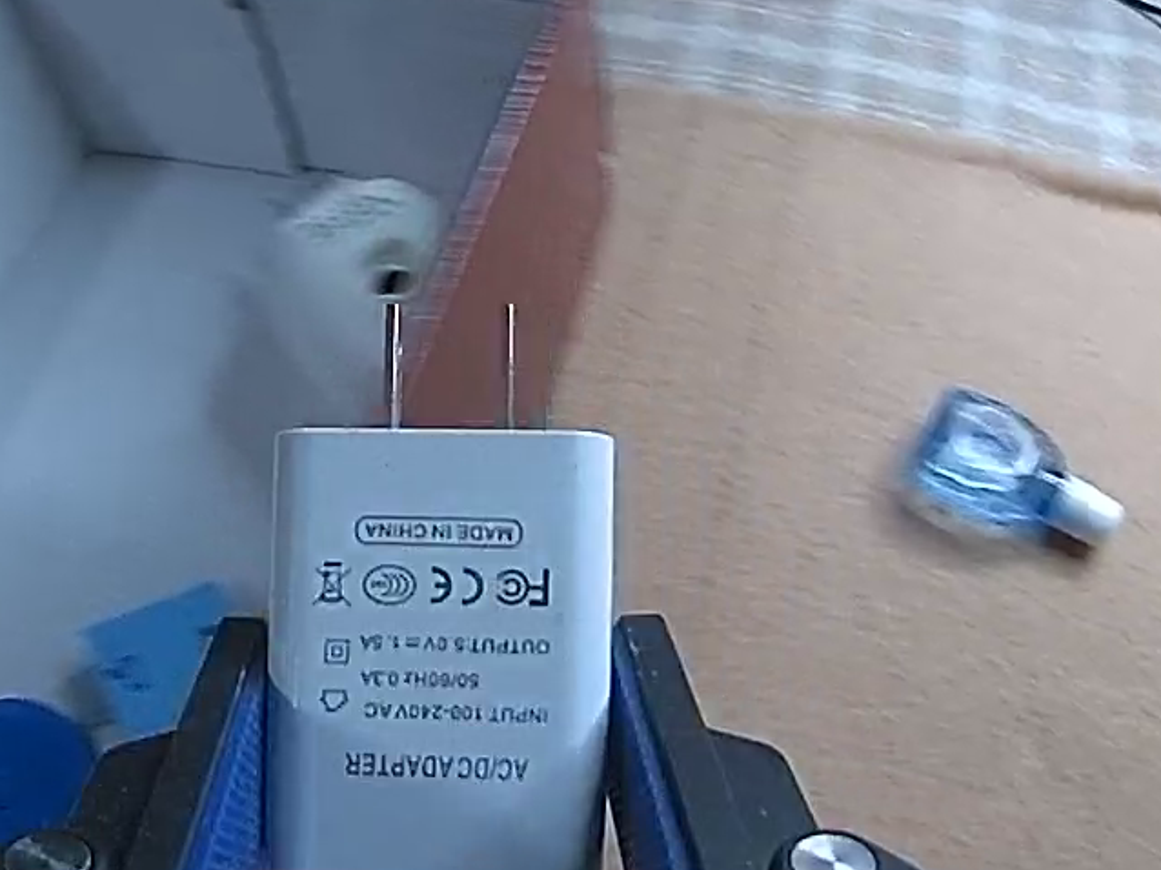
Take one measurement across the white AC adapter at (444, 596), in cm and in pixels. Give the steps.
True size ≈ 3.3 cm
Endpoints: (273, 591), (612, 601)
Size in pixels = √((612 - 273)² + (601 - 591)²) = 339 px
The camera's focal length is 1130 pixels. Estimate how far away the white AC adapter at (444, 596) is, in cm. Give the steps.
Depth = focal length · true size / size in pixels = 1130 · 3.3 / 339 = 11.0 cm
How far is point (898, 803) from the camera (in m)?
0.226
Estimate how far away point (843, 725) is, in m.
0.239
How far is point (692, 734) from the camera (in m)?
0.095
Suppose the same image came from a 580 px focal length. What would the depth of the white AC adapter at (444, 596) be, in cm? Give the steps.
Depth = focal length · true size / size in pixels = 580 · 3.3 / 339 = 5.6 cm
